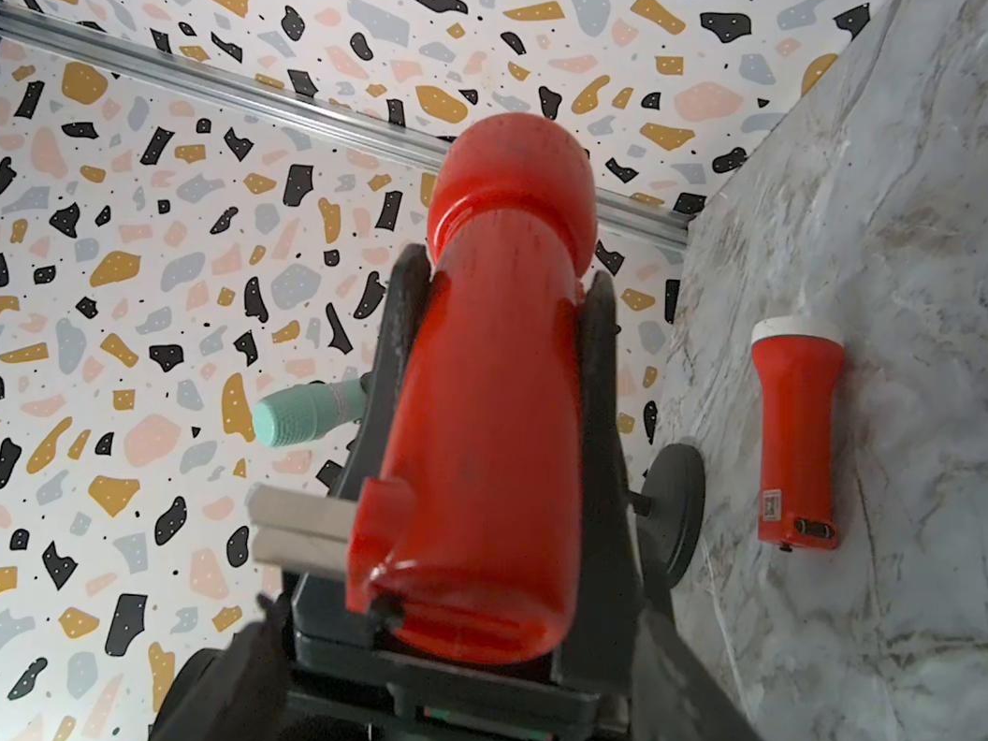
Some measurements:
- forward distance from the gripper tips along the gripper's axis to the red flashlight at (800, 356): 23.9 centimetres
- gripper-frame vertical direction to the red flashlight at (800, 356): down
